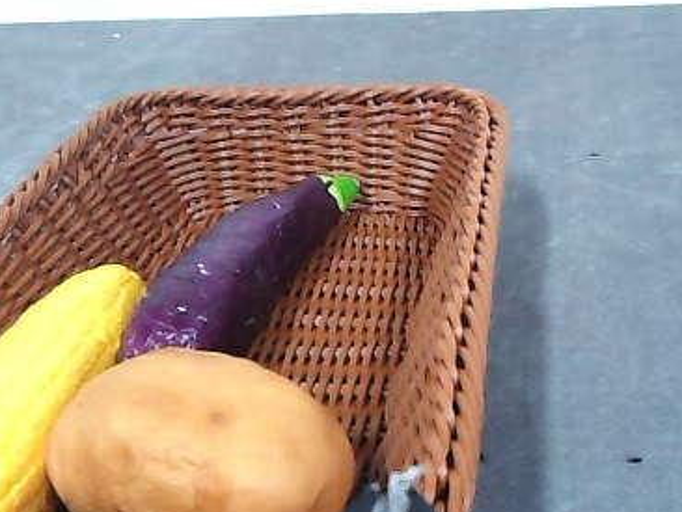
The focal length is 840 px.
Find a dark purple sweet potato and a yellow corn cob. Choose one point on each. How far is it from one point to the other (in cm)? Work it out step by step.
Dark purple sweet potato: pixel (237, 267), depth ≈ 30.3 cm
Yellow corn cob: pixel (13, 399), depth ≈ 24.7 cm
Difference in the image plane ≈ 7.0 cm
Depth difference = 30.3 − 24.7 = 5.6 cm
Total distance = √(difference in the image plane² + depth difference²) = √(7.0² + 5.6²) = 9.0 cm
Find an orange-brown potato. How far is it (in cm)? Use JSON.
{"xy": [200, 447], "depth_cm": 20.7}
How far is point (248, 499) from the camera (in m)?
0.202
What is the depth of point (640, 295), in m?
0.363
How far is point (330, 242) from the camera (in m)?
0.388
